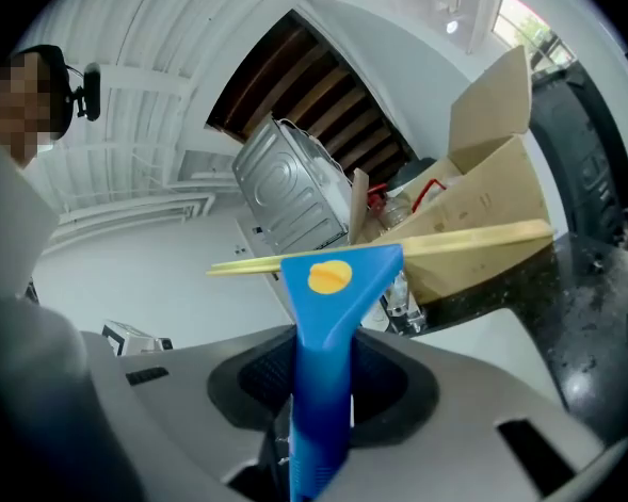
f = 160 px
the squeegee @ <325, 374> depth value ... 0.08 metres
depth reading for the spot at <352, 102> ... 1.20 metres
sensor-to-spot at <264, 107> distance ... 1.19 metres
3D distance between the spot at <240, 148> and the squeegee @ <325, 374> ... 2.14 metres
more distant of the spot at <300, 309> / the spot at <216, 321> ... the spot at <216, 321>
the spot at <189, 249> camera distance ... 1.85 metres
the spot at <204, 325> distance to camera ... 1.61 metres
